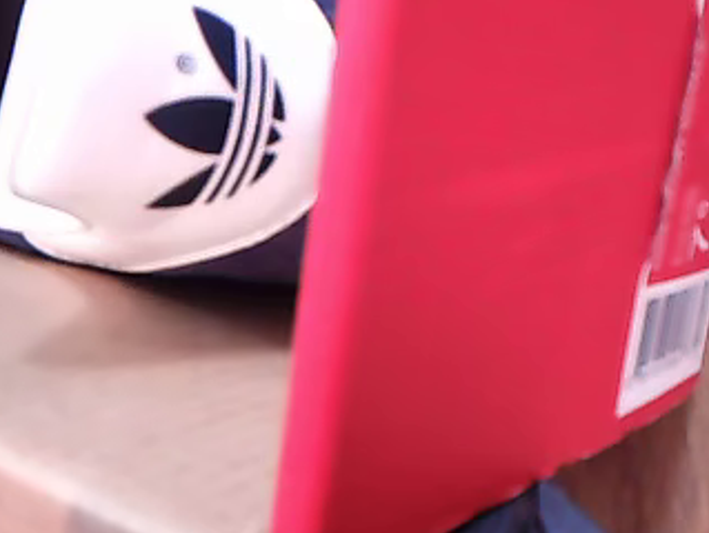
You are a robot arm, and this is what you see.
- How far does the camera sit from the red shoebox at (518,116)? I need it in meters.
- Roughly 0.099 meters.
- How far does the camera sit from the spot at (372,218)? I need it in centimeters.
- The depth is 8.5 centimeters.
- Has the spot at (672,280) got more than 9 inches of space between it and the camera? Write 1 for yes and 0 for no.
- 0
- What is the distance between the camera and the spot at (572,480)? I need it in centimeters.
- That's 19.9 centimeters.
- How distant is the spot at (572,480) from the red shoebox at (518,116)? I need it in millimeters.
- It's about 119 millimeters.
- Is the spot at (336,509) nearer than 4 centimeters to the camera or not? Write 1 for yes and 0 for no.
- 0
